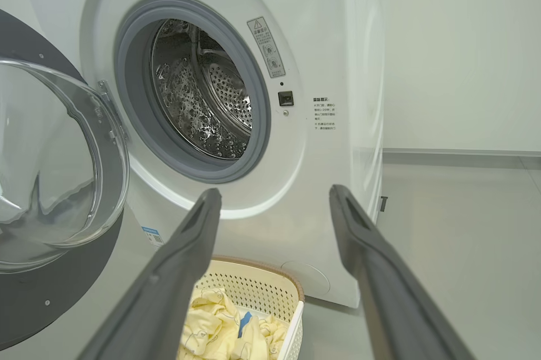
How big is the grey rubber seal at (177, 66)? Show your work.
Physical size ≈ 32.4 cm
Edge pixels: (138, 5), (246, 174)
Size in the image = √((246 - 138)² + (174 - 5)²) = 201 px
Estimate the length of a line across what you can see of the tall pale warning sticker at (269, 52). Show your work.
Physical size ≈ 8.2 cm
Edge pixels: (254, 19), (280, 76)
Size in the image = √((280 - 254)² + (76 - 19)²) = 63 px
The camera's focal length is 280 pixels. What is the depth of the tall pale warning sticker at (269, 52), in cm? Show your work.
Depth = focal length × physical size / size in the image = 280 × 8.2 / 63 = 36.4 cm
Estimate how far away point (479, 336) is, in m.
0.50
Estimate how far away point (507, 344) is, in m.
0.48
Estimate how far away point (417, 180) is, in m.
0.97
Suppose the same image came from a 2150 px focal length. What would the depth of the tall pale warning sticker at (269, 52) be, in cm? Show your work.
Depth = focal length × physical size / size in the image = 2150 × 8.2 / 63 = 279.8 cm
